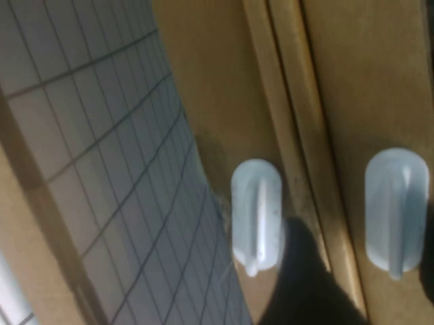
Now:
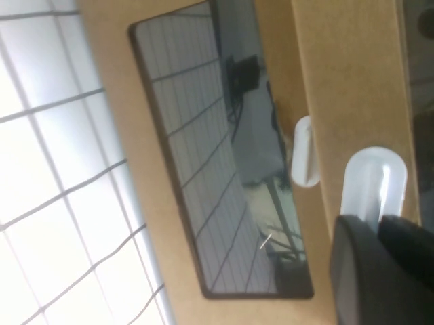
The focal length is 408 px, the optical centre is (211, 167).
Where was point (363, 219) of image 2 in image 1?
moved
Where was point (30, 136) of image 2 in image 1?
out of view
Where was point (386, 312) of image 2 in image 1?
on the gripper
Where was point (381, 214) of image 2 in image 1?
moved
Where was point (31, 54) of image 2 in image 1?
out of view
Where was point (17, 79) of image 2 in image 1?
out of view
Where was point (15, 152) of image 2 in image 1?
out of view
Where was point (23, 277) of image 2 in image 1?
out of view
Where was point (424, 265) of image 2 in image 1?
on the gripper
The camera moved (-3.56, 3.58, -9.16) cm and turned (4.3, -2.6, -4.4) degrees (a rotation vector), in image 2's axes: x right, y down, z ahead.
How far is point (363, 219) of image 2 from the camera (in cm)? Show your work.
Same point in image 1: it moved, so can't triangulate
Depth by eye ≈ 11.2 cm
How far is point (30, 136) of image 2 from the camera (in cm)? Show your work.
Same point in image 1: out of view, so can't triangulate
Depth by eye ≈ 22.7 cm
